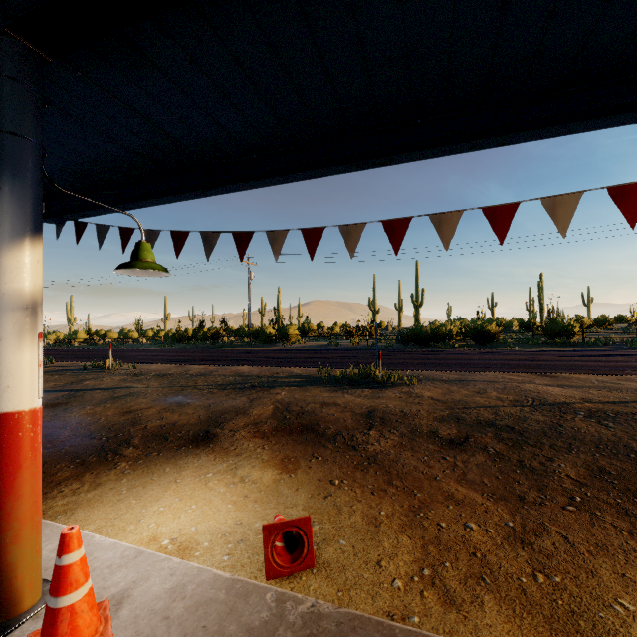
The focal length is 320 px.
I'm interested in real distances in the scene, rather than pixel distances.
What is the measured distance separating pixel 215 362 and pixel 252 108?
532 inches

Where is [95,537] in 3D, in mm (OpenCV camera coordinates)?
(-2046, 2009, 2916)

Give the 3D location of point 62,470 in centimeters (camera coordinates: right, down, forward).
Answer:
(-377, 223, 468)

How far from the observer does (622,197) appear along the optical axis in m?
2.82

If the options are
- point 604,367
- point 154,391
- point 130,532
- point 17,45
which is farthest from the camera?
point 604,367

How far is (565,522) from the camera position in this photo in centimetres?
326

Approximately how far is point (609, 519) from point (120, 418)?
328 inches

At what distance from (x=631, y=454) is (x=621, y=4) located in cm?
532

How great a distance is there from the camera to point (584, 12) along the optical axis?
2.24 meters

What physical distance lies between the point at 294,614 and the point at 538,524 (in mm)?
2653

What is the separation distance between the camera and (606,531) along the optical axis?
3102 millimetres

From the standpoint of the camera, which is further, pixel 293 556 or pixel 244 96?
pixel 244 96

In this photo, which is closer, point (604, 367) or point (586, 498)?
point (586, 498)

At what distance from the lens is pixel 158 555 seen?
2.68m

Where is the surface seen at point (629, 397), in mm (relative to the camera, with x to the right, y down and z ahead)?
(7122, 1812, 7293)

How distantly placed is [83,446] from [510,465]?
6887mm

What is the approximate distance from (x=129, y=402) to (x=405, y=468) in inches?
289

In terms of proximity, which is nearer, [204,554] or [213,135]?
[204,554]

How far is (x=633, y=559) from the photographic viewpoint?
277 cm

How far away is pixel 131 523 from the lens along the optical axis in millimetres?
3424

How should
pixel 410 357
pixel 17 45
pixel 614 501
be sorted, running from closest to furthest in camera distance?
pixel 17 45
pixel 614 501
pixel 410 357

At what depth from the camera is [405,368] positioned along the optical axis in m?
11.7

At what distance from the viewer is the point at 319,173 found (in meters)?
3.97
